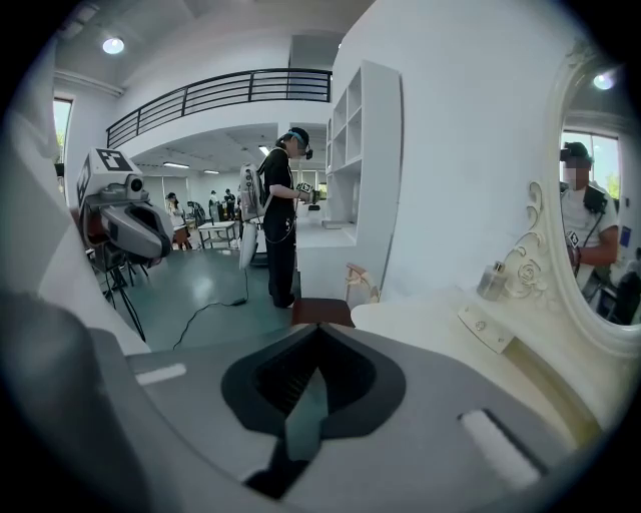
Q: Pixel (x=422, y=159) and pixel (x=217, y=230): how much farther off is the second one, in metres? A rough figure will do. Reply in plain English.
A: With pixel (x=422, y=159) set to zero depth, pixel (x=217, y=230) sits at 2.3 m.
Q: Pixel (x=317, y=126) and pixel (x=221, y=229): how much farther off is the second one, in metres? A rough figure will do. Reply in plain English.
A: With pixel (x=317, y=126) set to zero depth, pixel (x=221, y=229) sits at 0.5 m.
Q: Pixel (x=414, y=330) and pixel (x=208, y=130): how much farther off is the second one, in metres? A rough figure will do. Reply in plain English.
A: With pixel (x=414, y=330) set to zero depth, pixel (x=208, y=130) sits at 1.8 m.
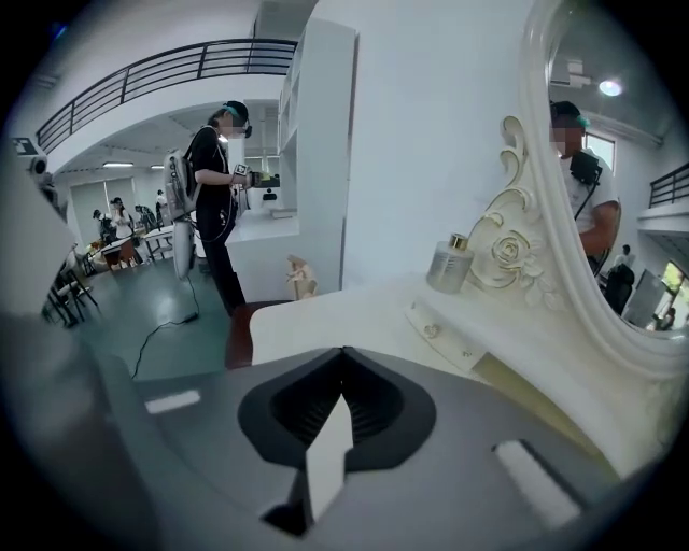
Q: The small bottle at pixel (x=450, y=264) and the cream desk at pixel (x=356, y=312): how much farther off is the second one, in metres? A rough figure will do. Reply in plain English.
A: With the small bottle at pixel (x=450, y=264) set to zero depth, the cream desk at pixel (x=356, y=312) sits at 0.1 m.
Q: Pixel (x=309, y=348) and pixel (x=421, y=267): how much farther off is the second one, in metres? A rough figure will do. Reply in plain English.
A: With pixel (x=309, y=348) set to zero depth, pixel (x=421, y=267) sits at 0.2 m.
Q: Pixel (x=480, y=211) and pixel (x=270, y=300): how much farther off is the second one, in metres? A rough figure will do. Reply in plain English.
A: With pixel (x=480, y=211) set to zero depth, pixel (x=270, y=300) sits at 0.6 m.
